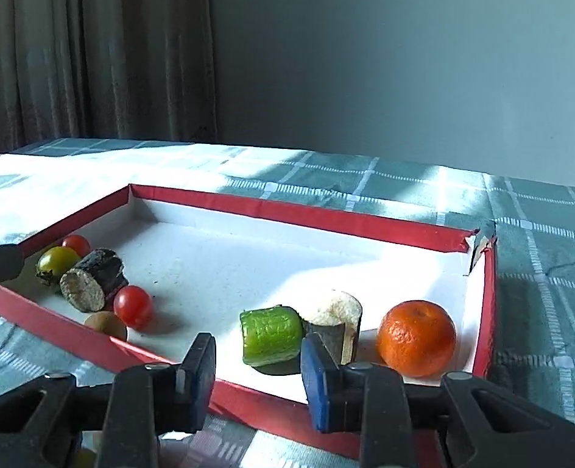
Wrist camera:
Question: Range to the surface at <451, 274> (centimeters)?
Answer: 32.5

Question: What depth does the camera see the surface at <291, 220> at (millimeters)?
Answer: 368

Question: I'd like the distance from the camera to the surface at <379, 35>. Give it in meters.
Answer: 1.031

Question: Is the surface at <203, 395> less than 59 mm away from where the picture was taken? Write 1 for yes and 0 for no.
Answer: 0

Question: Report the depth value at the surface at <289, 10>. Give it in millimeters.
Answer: 1132

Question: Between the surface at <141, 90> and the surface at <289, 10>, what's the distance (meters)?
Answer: 0.465

